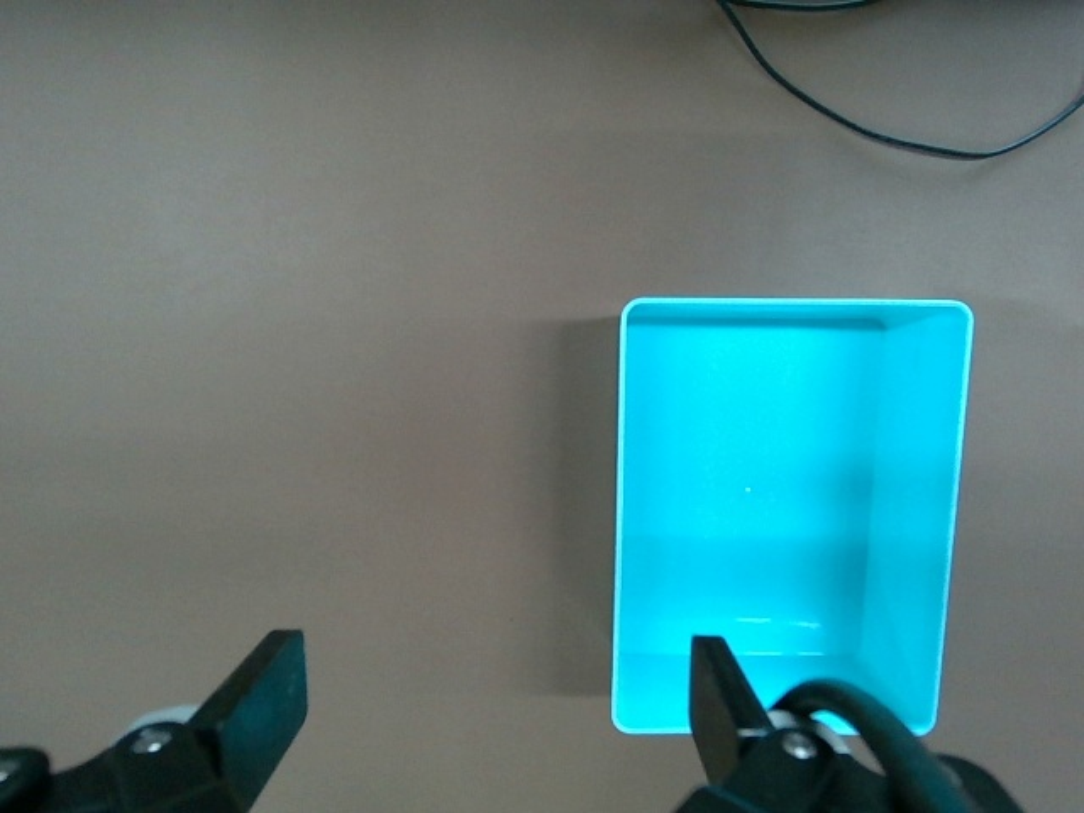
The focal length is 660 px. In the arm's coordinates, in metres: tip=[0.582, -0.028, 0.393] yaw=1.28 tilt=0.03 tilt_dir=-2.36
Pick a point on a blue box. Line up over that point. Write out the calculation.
Blue box: at (791, 427)
Spot straight below the gripper: (540, 431)
Error right in the image ≈ 0.213 m
Error up in the image ≈ 0.001 m
Image right, in the arm's axes = (cos(yaw), sin(yaw)) = (cos(1.28), sin(1.28)) = (0.287, 0.958)
Image up, in the arm's axes = (-sin(yaw), cos(yaw)) = (-0.958, 0.287)
Move = error right × image right + error up × image up = 0.213 × (0.287, 0.958) + 0.001 × (-0.958, 0.287) = (0.060, 0.204) m
New position = tip + move = (0.582, -0.028) + (0.060, 0.204) = (0.642, 0.176) m
Distance to move = √(0.060² + 0.204²) = 0.213 m
Lined up before moving (within 0.02 m)? 0.213 ≥ 0.02, so no
